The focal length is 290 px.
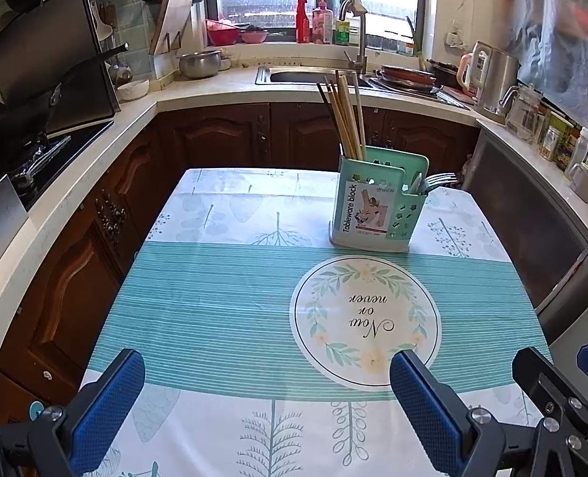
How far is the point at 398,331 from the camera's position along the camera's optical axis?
35.8 centimetres

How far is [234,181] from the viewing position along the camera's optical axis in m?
0.61

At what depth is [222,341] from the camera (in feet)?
1.09

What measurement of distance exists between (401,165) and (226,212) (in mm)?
312

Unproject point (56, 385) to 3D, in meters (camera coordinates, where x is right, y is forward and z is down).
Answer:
(-0.406, 0.332, 0.244)

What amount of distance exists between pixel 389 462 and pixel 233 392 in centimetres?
19.3

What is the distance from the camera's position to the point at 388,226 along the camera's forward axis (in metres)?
0.43

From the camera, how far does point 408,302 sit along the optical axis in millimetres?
393

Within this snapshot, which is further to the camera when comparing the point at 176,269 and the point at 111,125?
the point at 111,125

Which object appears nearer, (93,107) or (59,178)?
(59,178)

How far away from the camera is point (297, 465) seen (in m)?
0.23

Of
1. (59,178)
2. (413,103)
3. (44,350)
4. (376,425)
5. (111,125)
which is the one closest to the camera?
(376,425)

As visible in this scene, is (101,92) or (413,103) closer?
(101,92)

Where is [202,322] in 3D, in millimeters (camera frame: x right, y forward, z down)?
(-116, 351, 107)

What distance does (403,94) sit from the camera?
0.93 m

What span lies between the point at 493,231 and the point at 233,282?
55.4 cm

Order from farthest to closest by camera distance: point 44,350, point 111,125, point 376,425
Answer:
point 111,125 > point 44,350 > point 376,425

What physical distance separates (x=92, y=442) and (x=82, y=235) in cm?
55.7

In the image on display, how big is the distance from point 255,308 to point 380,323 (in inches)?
6.60

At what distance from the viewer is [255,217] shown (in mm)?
517

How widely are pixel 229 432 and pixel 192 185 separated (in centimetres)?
48.9

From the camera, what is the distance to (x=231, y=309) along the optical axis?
36.9 cm

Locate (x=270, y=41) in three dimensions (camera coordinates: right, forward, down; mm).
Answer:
(-87, 1246, -1012)
